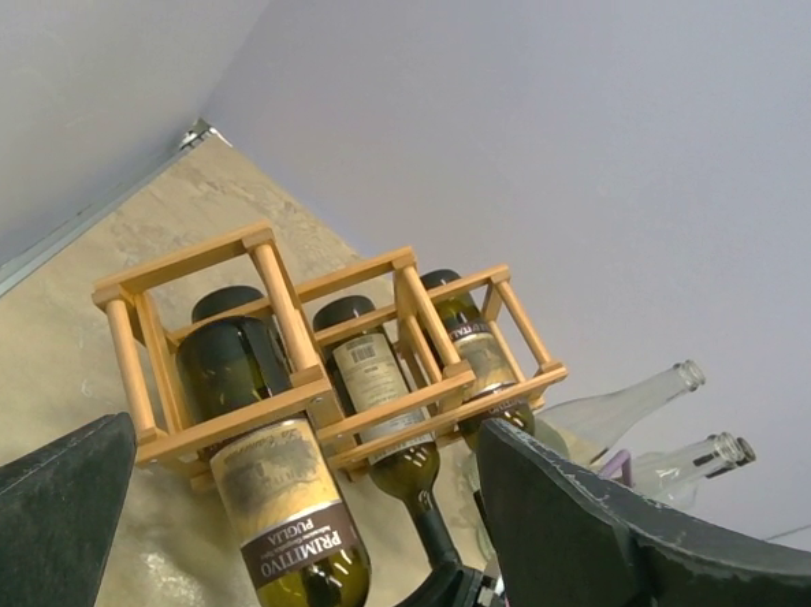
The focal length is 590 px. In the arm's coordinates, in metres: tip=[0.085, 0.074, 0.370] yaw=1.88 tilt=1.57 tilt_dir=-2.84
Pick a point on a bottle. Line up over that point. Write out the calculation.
Bottle: pixel (289, 513)
Where the gripper would land: below the picture
Error right in the picture ≈ 0.103 m
Error up in the picture ≈ 0.072 m
Picture right, in the arm's axes = (cos(yaw), sin(yaw)) = (cos(1.88), sin(1.88)) = (-0.304, 0.953)
Picture up, in the arm's axes = (-sin(yaw), cos(yaw)) = (-0.953, -0.304)
Move = error right * picture right + error up * picture up = 0.103 * (-0.304, 0.953) + 0.072 * (-0.953, -0.304) = (-0.100, 0.076) m
Target = tip + move = (0.085, 0.074) + (-0.100, 0.076) = (-0.015, 0.150) m
Length of the move = sqrt((-0.100)^2 + 0.076^2) = 0.126 m
Already lined up (within 0.02 m)? 0.126 >= 0.02, so no
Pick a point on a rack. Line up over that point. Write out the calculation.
Rack: pixel (185, 264)
Where the gripper would land: below the picture
Error right in the picture ≈ 0.005 m
Error up in the picture ≈ 0.219 m
Picture right, in the arm's axes = (cos(yaw), sin(yaw)) = (cos(1.88), sin(1.88)) = (-0.304, 0.953)
Picture up, in the arm's axes = (-sin(yaw), cos(yaw)) = (-0.953, -0.304)
Move = error right * picture right + error up * picture up = 0.005 * (-0.304, 0.953) + 0.219 * (-0.953, -0.304) = (-0.210, -0.062) m
Target = tip + move = (0.085, 0.074) + (-0.210, -0.062) = (-0.125, 0.012) m
Length of the move = sqrt((-0.210)^2 + (-0.062)^2) = 0.219 m
Already lined up (within 0.02 m)? 0.219 >= 0.02, so no
